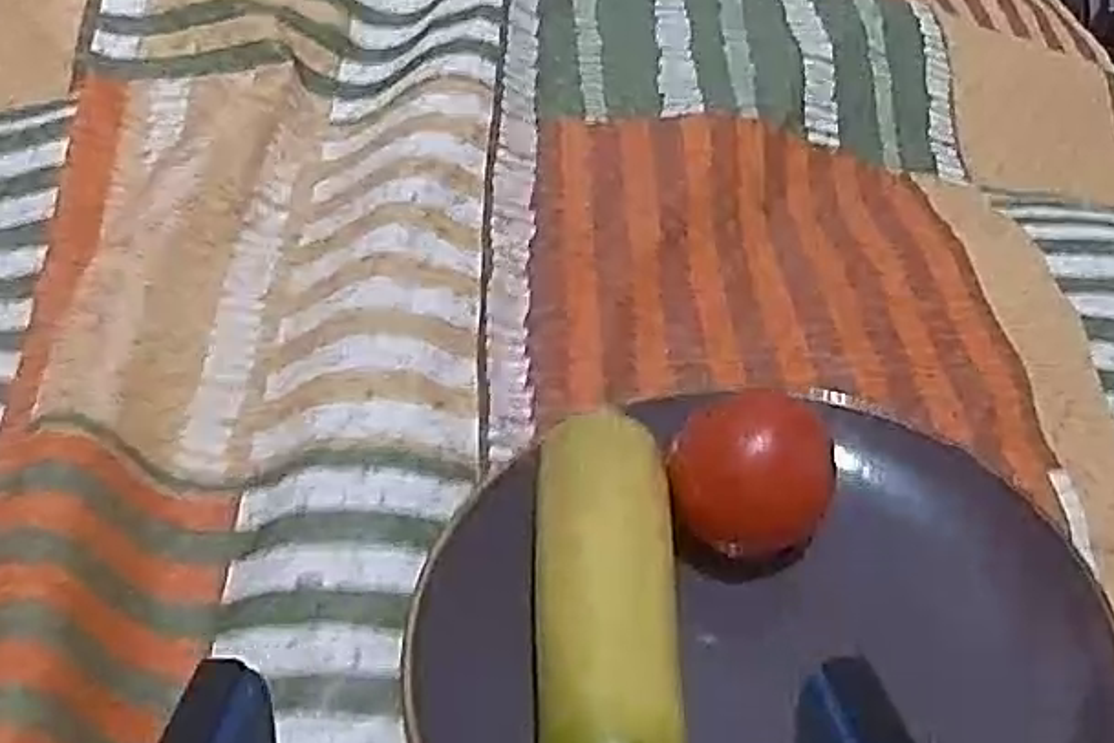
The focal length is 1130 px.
Planning a pinch grasp: is the tomato at pixel (x=745, y=458) narrower than the 2 centimeters finger gap? (yes/no)
No.
Could you work out the distance between the tomato at pixel (x=745, y=458) and the dark purple plate at pixel (x=928, y=573) (cm)? A rough figure will do.
7 centimeters.
